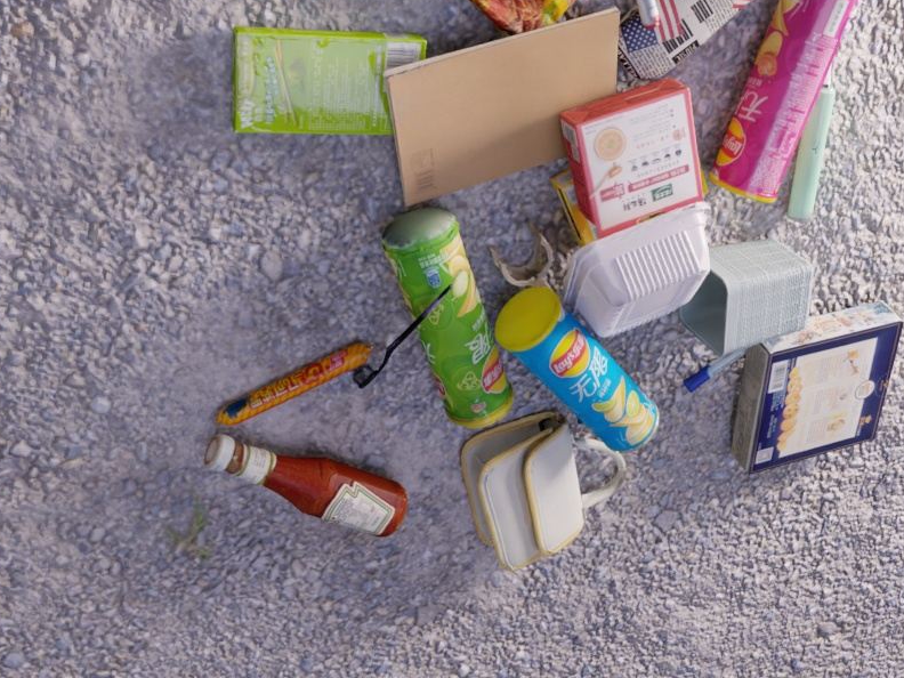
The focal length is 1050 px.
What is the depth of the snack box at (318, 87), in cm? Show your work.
Edges: (233, 49), (426, 54)
Real size across the line of sight ≈ 16.1 cm
Size in pixels = √((426 − 233)² + (54 − 49)²) = 193 px
Distance = focal length × real size ÷ size in pixels = 1050 × 16.1 ÷ 193 = 87.6 cm
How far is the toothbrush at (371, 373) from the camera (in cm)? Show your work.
Edges: (352, 376), (453, 284)
Real size across the line of sight ≈ 12.6 cm
Size in pixels = √((453 − 352)² + (376 − 284)²) = 137 px
Distance = focal length × real size ÷ size in pixels = 1050 × 12.6 ÷ 137 = 96.6 cm
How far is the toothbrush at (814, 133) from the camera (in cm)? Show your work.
Edges: (830, 66), (800, 221)
Real size across the line of sight ≈ 16.0 cm
Size in pixels = √((830 − 800)² + (221 − 66)²) = 158 px
Distance = focal length × real size ÷ size in pixels = 1050 × 16.0 ÷ 158 = 106.3 cm
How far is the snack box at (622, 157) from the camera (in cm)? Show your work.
Edges: (572, 176), (696, 138)
Real size across the line of sight ≈ 11.9 cm
Size in pixels = √((696 − 572)² + (176 − 138)²) = 130 px
Distance = focal length × real size ÷ size in pixels = 1050 × 11.9 ÷ 130 = 96.1 cm
